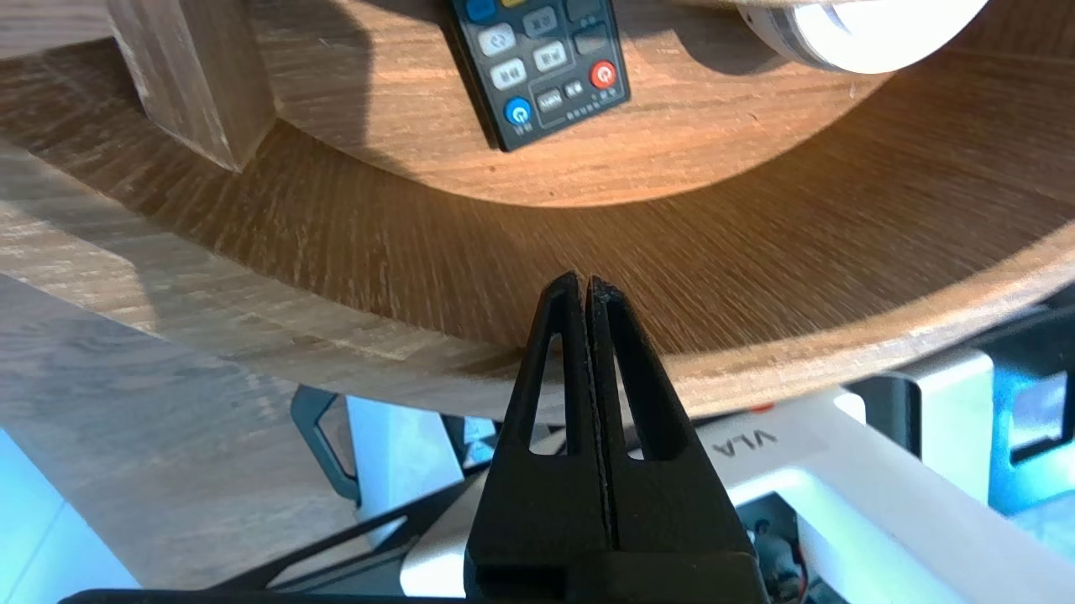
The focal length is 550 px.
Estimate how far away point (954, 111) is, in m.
0.180
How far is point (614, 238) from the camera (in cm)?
17.3
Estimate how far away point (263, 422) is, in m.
0.797
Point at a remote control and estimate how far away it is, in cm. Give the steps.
Location: (542, 53)
Edges: (472, 77), (618, 41)
Span in pixels = √((618 − 472)² + (77 − 41)²) = 150 px
Real span ≈ 4.7 cm
Distance = focal length × real span ÷ span in pixels = 550 × 4.7 ÷ 150 = 17.2 cm
